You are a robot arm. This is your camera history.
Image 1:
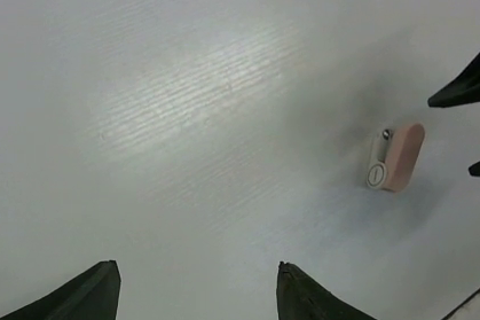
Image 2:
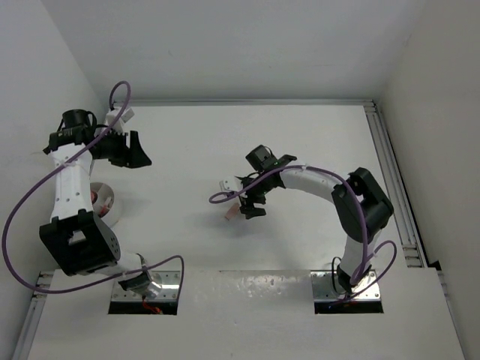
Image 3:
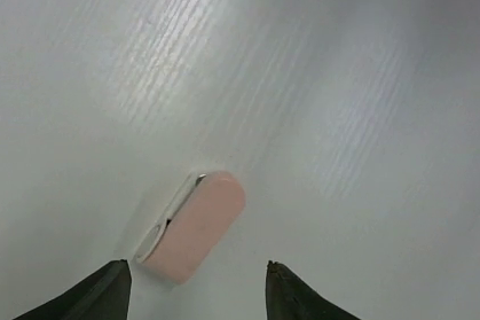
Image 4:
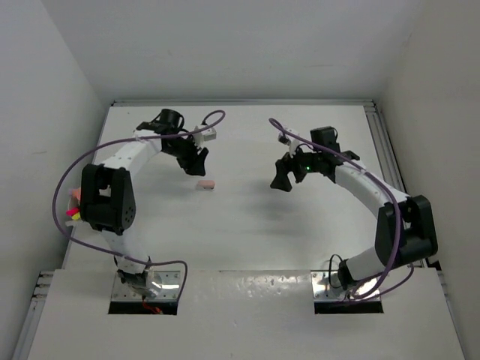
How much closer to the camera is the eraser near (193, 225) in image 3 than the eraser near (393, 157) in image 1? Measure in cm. 16 cm
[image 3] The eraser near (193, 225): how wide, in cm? 3 cm
